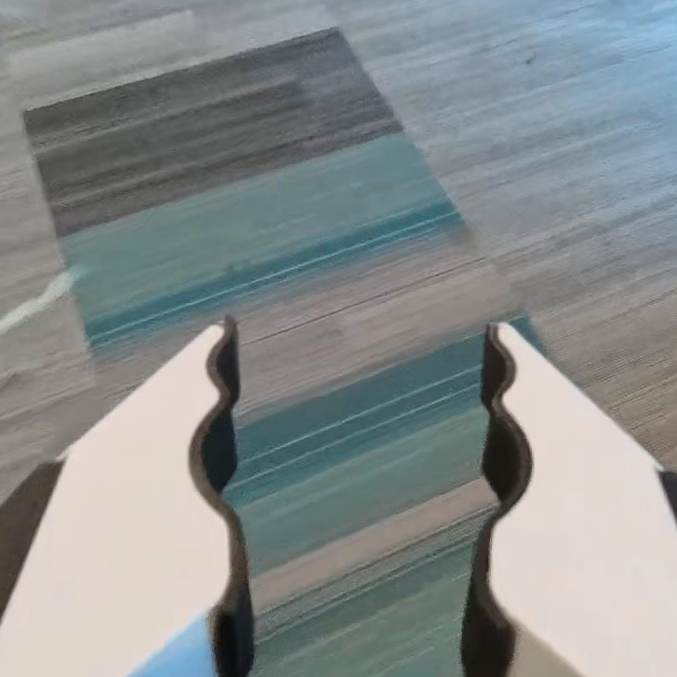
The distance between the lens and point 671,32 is 1.93 meters.
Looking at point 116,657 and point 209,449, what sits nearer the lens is point 116,657.
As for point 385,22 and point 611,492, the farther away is point 385,22.
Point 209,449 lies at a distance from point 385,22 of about 2.10 meters.
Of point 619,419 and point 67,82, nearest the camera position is point 619,419.
